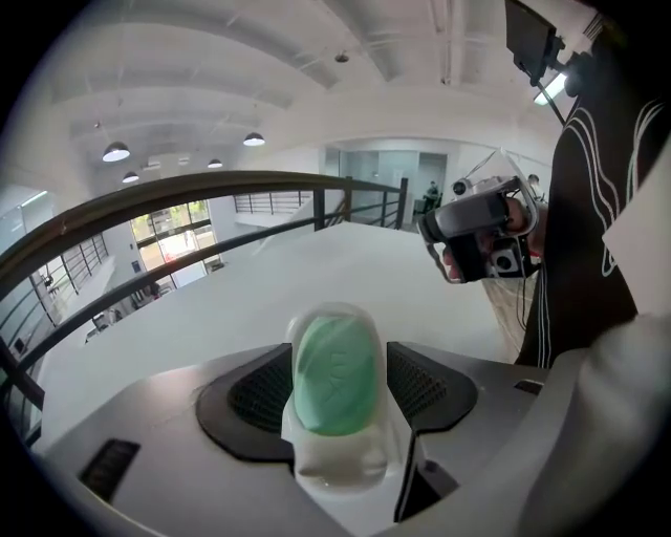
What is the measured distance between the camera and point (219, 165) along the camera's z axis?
4.605m

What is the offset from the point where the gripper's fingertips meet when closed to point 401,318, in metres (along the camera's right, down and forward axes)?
(0.102, 0.038, 0.156)

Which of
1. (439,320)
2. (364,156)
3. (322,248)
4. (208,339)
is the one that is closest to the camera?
(208,339)

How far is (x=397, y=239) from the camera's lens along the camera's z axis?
699 millimetres

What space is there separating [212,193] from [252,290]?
1.246 ft

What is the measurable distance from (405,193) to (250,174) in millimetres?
3993

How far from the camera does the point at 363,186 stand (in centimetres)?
136.2

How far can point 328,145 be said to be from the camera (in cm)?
420.0

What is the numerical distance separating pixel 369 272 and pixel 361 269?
26mm

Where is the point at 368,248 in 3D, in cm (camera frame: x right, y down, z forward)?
(11.0, -7.4, 59.1)

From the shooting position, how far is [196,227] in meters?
5.733

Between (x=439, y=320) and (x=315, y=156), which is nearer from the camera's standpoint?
(x=439, y=320)

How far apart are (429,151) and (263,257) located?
6.479m

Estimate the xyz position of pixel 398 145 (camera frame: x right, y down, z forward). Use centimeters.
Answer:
(200.9, -414.8, 439.1)

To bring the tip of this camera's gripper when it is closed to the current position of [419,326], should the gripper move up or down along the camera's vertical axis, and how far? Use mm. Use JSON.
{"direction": "down", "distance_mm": 48}

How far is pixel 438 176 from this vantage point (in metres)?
5.645

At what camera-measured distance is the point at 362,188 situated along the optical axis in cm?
137.9

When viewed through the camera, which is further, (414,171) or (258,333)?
(414,171)

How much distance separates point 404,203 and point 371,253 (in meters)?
3.894

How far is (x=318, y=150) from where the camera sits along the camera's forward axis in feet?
13.646

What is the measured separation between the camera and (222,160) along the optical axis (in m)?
5.391

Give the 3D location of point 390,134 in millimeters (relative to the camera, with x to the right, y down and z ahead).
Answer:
(1232, -3215, 3066)

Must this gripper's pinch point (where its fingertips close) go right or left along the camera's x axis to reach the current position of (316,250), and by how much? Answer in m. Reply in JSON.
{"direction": "left", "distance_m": 0.092}

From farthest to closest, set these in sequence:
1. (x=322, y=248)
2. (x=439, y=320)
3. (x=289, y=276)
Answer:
(x=322, y=248) → (x=289, y=276) → (x=439, y=320)

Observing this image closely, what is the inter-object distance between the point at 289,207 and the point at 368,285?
6.919m

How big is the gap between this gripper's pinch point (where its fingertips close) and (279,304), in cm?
22.3
